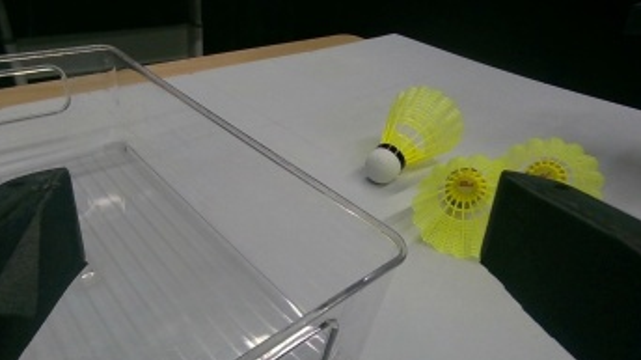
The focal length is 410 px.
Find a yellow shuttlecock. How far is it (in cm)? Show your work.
Position in the image: (423, 129)
Edge pixels: (393, 104), (421, 159)
Apparent size = √((421 - 393)² + (159 - 104)²) = 62 px
Real size ≈ 4.9 cm
Depth = focal length · real size / apparent size = 410 · 4.9 / 62 = 32.4 cm
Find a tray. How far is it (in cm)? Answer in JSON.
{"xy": [200, 334], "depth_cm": 19.1}
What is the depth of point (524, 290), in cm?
7.8
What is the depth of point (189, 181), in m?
0.264
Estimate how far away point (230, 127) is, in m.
0.195
